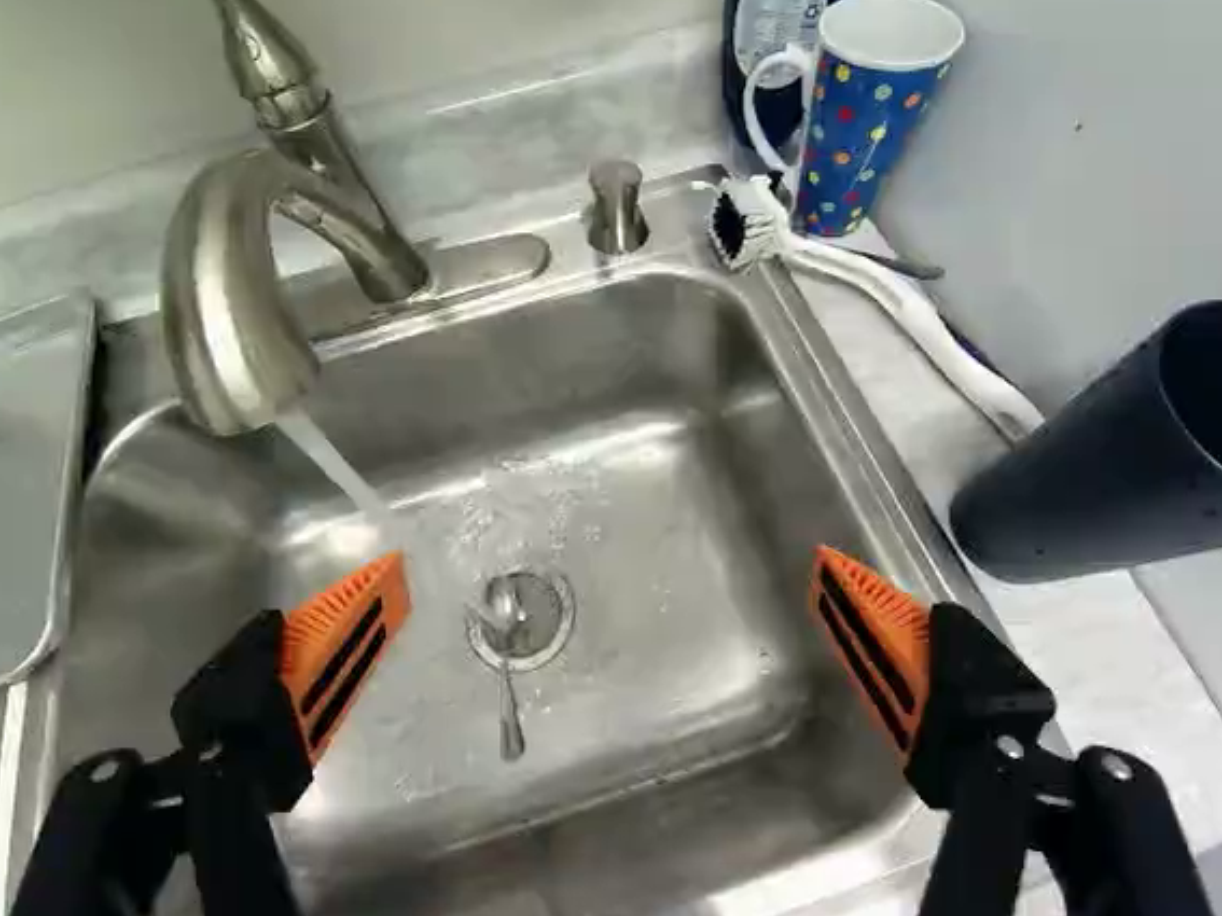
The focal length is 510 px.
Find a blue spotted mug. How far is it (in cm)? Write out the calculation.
Location: (889, 44)
Edges: (766, 59), (906, 139)
Size in the image = √((906 − 766)² + (139 − 59)²) = 161 px
Physical size ≈ 11.1 cm
Distance from the camera = focal length × physical size / size in the image = 510 × 11.1 / 161 = 35.2 cm
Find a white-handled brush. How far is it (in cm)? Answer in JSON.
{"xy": [748, 225], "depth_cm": 38.5}
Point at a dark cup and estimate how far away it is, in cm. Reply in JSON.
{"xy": [1151, 468], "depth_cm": 18.8}
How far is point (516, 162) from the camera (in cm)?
45.6
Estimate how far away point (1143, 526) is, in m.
0.204
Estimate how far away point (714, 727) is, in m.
0.456
